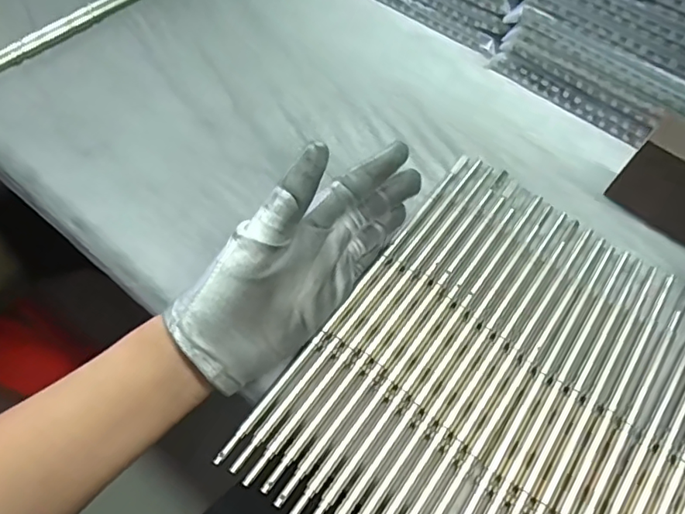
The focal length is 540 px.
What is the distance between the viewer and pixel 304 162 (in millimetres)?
253

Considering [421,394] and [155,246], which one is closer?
[421,394]

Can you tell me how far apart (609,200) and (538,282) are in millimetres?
94

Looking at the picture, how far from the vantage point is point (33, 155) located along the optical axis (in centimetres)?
38.4

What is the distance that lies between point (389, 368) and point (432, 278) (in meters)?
0.066

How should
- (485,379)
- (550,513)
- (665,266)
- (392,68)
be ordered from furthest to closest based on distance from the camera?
(392,68) → (665,266) → (485,379) → (550,513)

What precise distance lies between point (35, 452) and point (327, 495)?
0.151m

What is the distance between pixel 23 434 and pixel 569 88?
1.403 ft

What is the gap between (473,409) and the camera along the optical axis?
11.93 inches

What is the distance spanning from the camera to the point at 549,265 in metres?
0.350

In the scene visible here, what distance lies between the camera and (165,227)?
36.2cm

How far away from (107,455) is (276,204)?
0.160 meters

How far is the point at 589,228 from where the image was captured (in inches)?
14.38

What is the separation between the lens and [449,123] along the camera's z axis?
1.365ft

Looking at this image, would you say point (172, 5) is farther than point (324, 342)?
Yes

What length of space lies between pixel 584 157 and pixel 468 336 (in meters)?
0.180

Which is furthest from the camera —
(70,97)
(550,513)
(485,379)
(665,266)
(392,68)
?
(392,68)

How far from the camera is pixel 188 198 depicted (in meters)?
0.375

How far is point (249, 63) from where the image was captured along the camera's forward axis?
1.440ft

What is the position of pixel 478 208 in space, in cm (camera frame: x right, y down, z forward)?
(9.4, -3.4, 37.2)

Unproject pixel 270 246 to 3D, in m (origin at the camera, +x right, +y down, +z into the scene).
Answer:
(-0.035, -0.005, 0.260)

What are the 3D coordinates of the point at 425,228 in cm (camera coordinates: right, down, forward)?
(5.6, -1.9, 36.3)
